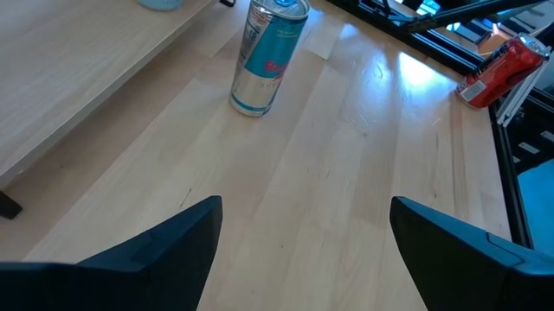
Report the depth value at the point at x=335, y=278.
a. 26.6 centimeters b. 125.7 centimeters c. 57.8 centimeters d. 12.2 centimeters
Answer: a
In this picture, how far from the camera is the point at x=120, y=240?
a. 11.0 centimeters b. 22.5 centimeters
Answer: b
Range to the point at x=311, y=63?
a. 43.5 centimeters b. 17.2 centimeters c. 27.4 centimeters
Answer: a
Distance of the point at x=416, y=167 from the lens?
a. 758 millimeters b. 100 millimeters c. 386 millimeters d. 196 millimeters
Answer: c
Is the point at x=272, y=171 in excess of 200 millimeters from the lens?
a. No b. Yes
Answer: b
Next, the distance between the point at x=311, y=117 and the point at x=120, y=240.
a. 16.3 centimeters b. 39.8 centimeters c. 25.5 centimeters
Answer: c
